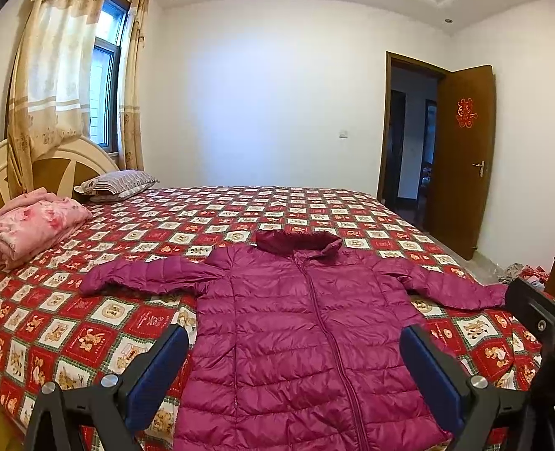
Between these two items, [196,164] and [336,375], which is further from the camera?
[196,164]

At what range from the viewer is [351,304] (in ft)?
1.453

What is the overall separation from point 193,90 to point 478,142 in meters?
2.783

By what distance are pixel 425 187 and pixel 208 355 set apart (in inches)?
181.46

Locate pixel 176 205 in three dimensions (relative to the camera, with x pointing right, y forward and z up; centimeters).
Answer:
(-50.5, 120.7, 10.7)

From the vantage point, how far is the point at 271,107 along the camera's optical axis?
229.2 cm

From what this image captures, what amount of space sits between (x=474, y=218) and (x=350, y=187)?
4.364 feet

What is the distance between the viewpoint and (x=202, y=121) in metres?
2.289

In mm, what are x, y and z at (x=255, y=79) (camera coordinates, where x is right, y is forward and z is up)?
(-232, 2191, 1427)

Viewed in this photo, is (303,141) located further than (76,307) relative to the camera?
Yes

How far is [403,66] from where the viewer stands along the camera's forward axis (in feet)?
7.346

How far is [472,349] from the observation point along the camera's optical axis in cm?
31.1

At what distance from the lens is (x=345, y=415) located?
22.3 cm

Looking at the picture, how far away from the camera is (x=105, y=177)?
1.366 metres

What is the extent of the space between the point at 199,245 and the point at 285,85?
2.072 metres

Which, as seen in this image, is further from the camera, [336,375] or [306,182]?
[306,182]

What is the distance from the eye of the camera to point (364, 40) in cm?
204.4

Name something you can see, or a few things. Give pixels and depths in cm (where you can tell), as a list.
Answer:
- magenta quilted puffer jacket (303,339): 35.0 cm
- bed (249,211): 110.8 cm
- striped pillow (117,182): 135.3 cm
- folded pink blanket (29,228)
